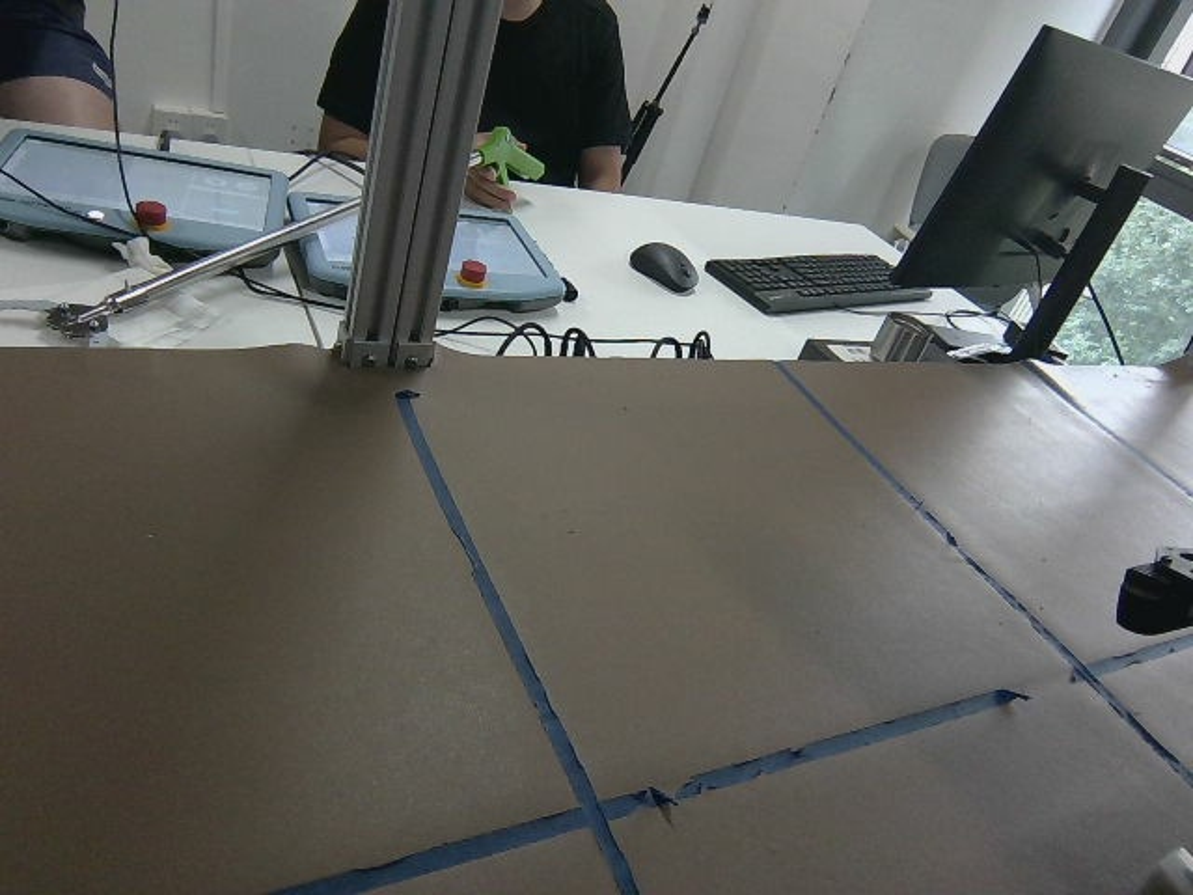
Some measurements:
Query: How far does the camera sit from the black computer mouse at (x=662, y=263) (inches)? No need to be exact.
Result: 48 inches
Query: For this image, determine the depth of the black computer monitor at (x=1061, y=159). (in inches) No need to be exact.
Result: 42 inches
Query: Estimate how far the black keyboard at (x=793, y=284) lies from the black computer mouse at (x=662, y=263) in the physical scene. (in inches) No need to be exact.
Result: 9 inches
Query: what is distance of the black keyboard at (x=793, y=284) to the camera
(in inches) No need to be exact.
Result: 51 inches
